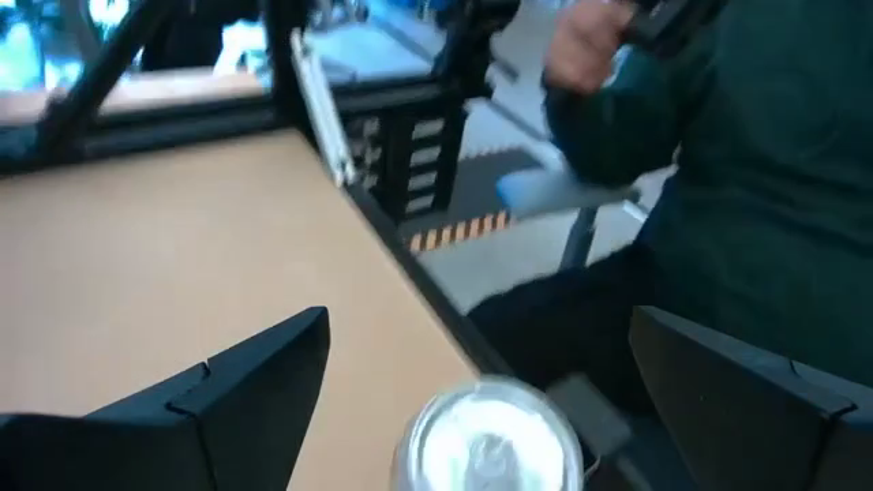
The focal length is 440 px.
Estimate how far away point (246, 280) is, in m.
0.34
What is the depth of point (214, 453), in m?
0.06
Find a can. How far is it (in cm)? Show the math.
Pixel: (489, 441)
Edges: (404, 433), (574, 433)
Size in the image = 574 - 404 = 170 px
Actual size ≈ 5.4 cm
Distance = focal length * actual size / size in the image = 440 * 5.4 / 170 = 14.0 cm
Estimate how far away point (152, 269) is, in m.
0.33
